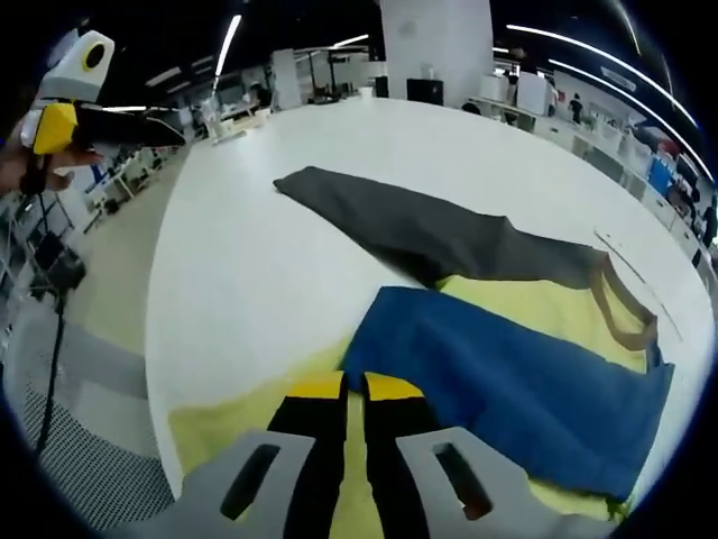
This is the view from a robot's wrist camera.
Measured from the camera, the point at column 193, row 421 is 119 mm away.
The direct distance between the point at column 286, row 239 and the point at column 237, row 331 works out to 117 mm.
The Euclidean distance from the point at column 274, row 202 to the point at column 514, row 133 measures 814 mm.
Of the point at column 237, row 331 and the point at column 331, row 101, the camera is farther from the point at column 331, row 101.
The real-world distance between the point at column 173, row 346 and the point at column 331, row 101 is approximately 1465 mm.
